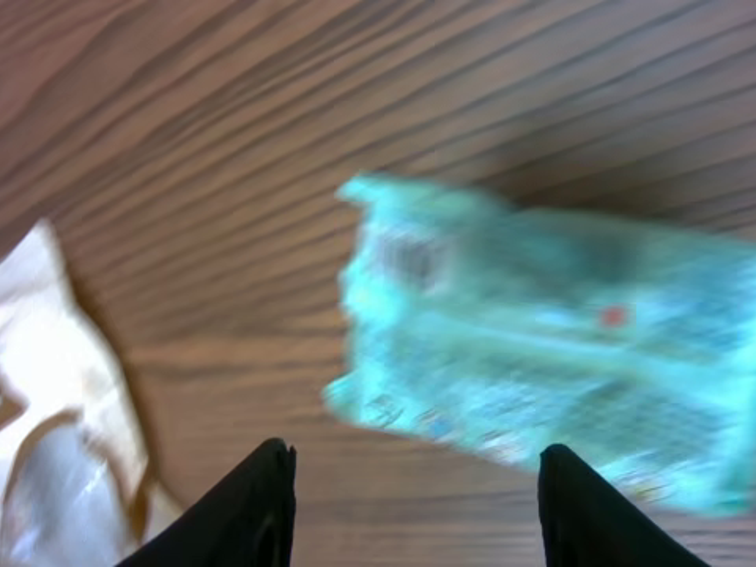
1. left or right: which way does the green packet @ (594, 331) go to reach the brown packet @ (48, 498)?
left
2. Along the gripper's pointing axis, does a displacement of 6 cm leave the fingertips short of the plane level with the green packet @ (594, 331)? Yes or no?
no
3. is the brown packet @ (48, 498) closer to the camera than the green packet @ (594, 331) or farther? one word please
farther
